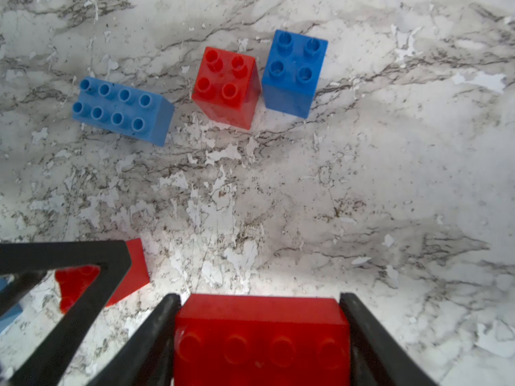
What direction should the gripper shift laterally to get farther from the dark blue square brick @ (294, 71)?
left
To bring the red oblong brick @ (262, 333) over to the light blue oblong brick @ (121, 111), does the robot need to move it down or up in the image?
up
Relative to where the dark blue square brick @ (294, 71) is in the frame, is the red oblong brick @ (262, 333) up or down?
down
